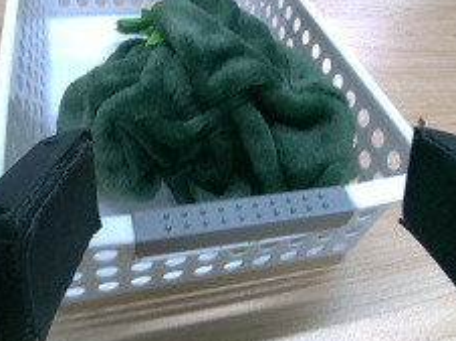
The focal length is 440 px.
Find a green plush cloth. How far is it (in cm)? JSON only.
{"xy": [216, 116], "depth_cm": 20.7}
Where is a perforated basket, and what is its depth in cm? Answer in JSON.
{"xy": [162, 245], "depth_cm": 14.6}
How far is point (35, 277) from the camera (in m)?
0.068
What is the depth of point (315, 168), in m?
0.204
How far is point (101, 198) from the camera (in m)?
0.233
